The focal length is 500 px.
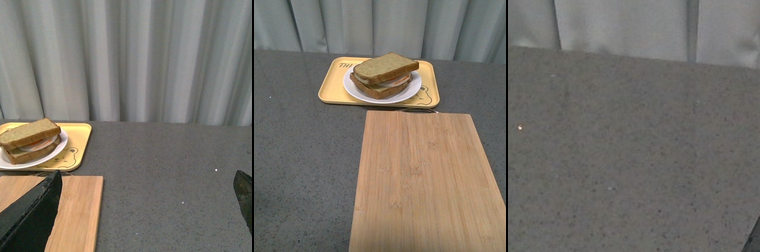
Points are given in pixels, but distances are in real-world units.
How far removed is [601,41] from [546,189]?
26.8 centimetres

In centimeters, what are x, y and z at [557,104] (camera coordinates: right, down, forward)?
(-8.6, -2.5, 60.7)

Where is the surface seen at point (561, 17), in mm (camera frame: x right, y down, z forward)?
(-93, -143, 684)

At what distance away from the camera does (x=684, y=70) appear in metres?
0.661

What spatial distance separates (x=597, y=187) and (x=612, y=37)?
26.5 centimetres

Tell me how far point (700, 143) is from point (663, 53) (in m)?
0.189

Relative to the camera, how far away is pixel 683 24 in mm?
648

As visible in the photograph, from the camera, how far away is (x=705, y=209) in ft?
1.493

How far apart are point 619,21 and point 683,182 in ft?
0.891

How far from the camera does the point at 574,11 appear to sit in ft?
2.213

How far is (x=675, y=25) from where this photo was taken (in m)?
0.652

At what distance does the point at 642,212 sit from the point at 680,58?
0.285 m

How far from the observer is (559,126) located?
570 mm

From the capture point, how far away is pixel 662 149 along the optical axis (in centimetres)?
52.8

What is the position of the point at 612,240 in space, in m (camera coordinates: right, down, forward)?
(-0.017, 0.096, 0.432)

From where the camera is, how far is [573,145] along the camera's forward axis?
542 mm

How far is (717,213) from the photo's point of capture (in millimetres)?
450

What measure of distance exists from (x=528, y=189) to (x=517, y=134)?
0.298 ft
